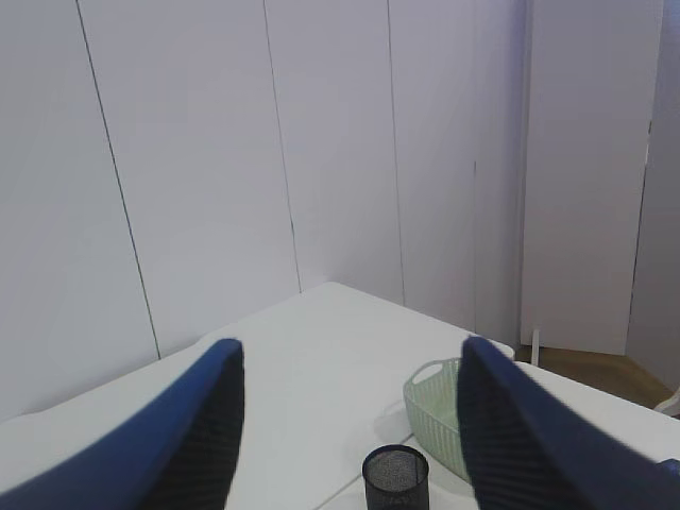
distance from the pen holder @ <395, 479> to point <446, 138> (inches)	48.0
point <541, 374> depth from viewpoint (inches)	38.8
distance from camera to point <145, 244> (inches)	44.0
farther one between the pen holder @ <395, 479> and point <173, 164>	point <173, 164>
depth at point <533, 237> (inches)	80.7
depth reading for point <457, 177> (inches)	69.6
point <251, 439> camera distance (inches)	34.8
